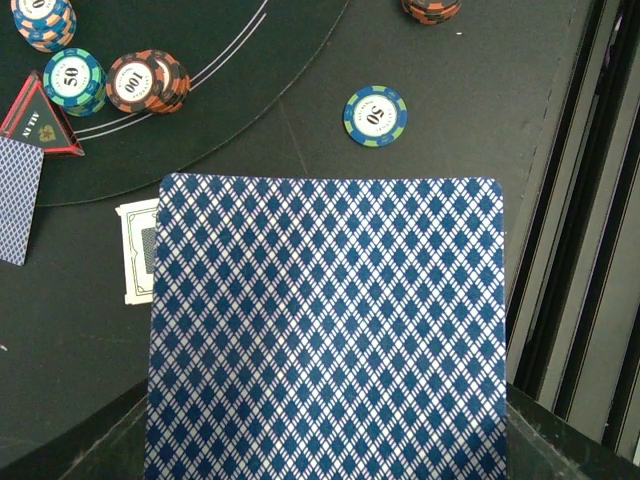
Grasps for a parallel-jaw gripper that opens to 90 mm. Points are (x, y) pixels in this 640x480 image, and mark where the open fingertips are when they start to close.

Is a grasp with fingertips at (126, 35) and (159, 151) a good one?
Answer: Yes

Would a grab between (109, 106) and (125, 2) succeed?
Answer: No

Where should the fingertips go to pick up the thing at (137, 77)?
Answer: [[144, 47], [162, 131]]

